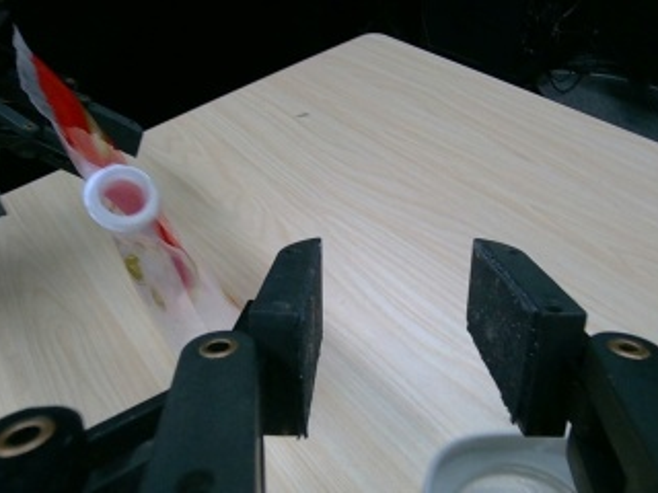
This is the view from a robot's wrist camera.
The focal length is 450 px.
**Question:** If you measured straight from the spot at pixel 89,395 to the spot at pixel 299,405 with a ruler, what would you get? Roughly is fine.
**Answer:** I get 290 mm.

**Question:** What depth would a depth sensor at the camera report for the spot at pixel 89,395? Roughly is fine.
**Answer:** 309 mm or so.

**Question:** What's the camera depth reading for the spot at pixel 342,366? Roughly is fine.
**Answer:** Looks like 302 mm.

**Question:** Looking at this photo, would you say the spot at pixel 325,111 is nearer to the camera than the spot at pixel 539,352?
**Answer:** no

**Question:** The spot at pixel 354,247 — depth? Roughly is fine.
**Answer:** Somewhere near 372 mm.

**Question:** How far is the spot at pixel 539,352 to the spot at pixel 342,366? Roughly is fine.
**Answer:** About 242 mm apart.

